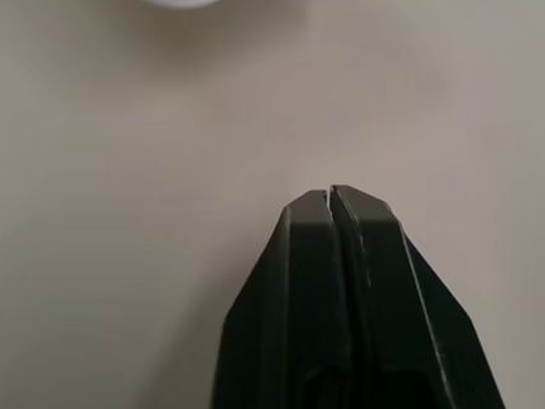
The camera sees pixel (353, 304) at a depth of 0.06 metres.
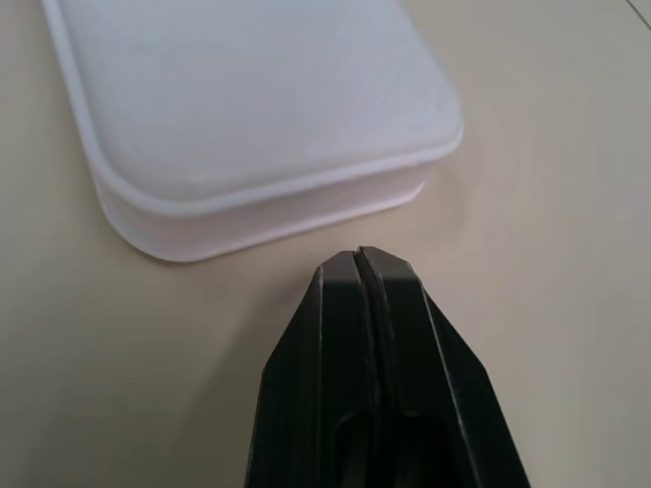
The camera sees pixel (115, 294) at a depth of 0.09 metres.
